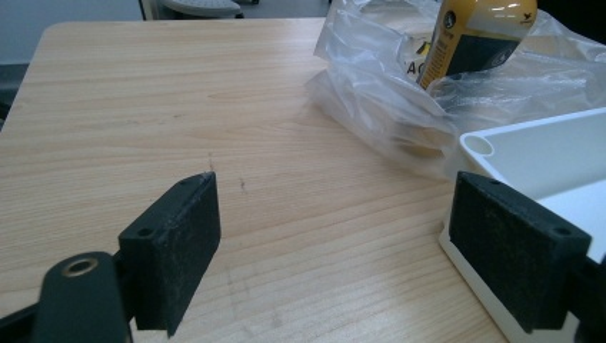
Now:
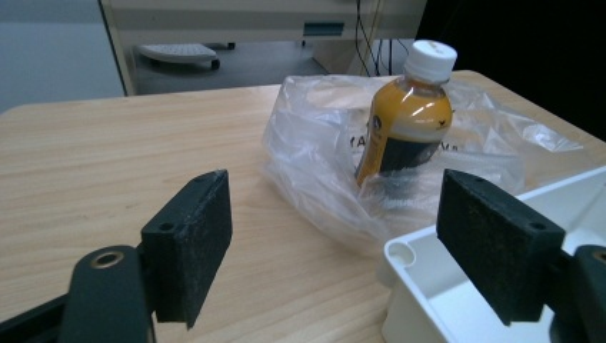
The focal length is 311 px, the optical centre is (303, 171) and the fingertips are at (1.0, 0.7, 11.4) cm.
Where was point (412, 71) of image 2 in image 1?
out of view
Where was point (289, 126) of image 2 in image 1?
[348, 30]
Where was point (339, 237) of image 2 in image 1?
[393, 154]
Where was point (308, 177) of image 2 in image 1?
[371, 76]
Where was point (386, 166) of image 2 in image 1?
[455, 68]
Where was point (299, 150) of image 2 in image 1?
[361, 52]
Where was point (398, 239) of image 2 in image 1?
[473, 133]
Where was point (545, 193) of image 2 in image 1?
out of view
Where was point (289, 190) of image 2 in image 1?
[344, 100]
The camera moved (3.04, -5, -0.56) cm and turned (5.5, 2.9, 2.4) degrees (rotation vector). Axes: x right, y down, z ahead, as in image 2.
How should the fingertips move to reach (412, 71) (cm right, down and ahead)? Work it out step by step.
Match in image 1: out of view, so can't triangulate
Estimated depth: about 20.4 cm
Right of the camera = (x - centre x) * depth / focal length = (412 - 303) * 20.4 / 311 = 7.1 cm
Down from the camera = (y - centre y) * depth / focal length = (71 - 171) * 20.4 / 311 = -6.6 cm
From the fingertips = (right, down, depth) - fingertips = (7.1, -6.6, 20.4) - (1.0, 0.7, 11.4) = (6.1, -7.3, 9.0) cm
Between the fingers? no
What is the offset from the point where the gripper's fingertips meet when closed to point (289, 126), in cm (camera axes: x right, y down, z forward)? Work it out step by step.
Match in image 1: (348, 30)
Lens distortion: small
With the camera's turn undone = (348, 30) rotated by (-5.5, -2.9, -2.4) degrees = (326, 64)
Shift in y = 64 - 126 = -62 px
Pixels from centre = 64 - 171 = -107 px
Depth = (focal length * move down - pixels from centre * move ahead) / shift = (311 * (-5) - (-107) * (-0.56)) / (-62) = (-1555 - 59.92) / (-62) = -1614.92 / (-62) = 26.0 cm
Right of the camera = (x - centre x) * depth / focal length = (289 - 303) * 26.0 / 311 = -1.2 cm
Down from the camera = (y - centre y) * depth / focal length = (126 - 171) * 26.0 / 311 = -3.8 cm
From the fingertips = (right, down, depth) - fingertips = (-1.2, -3.8, 26.0) - (1.0, 0.7, 11.4) = (-2.2, -4.5, 14.6) cm
Between the fingers? no
